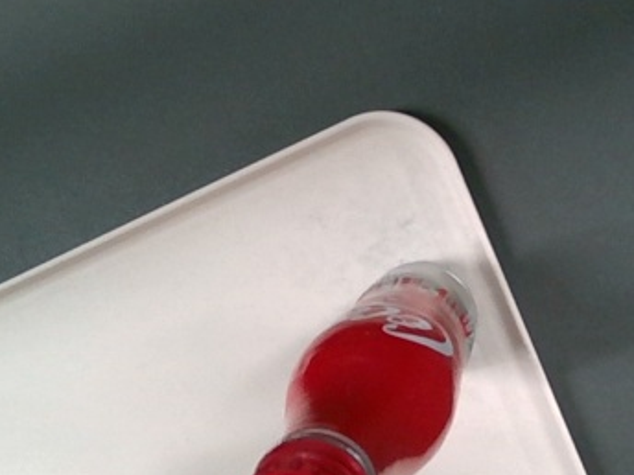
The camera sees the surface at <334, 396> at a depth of nineteen centimetres.
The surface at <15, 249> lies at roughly thirty-six centimetres from the camera.
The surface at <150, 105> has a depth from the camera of thirty-four centimetres.
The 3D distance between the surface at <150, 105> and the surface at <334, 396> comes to twenty centimetres.
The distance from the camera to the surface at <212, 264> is thirty-four centimetres.
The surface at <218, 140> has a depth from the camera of thirty-three centimetres.
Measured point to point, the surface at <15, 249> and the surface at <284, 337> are fourteen centimetres apart.
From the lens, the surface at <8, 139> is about thirty-five centimetres away.
